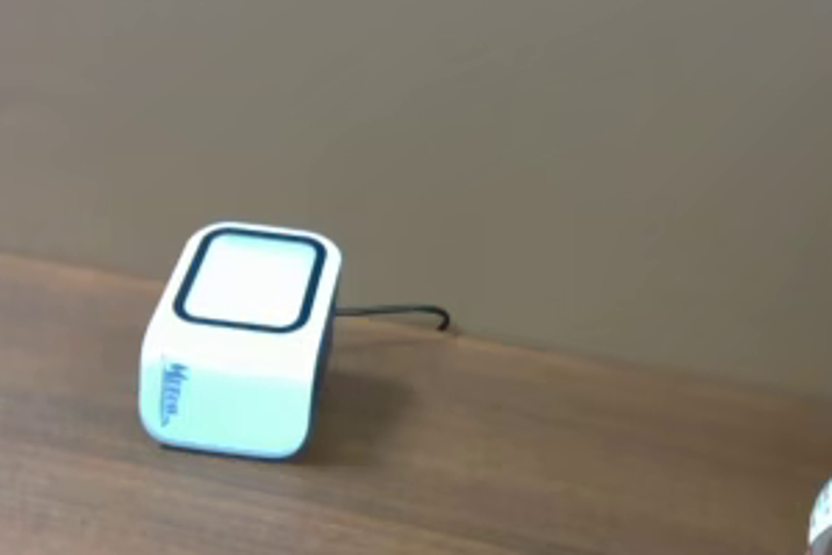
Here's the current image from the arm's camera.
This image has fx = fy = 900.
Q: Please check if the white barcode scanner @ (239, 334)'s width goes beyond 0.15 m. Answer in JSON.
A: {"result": false}
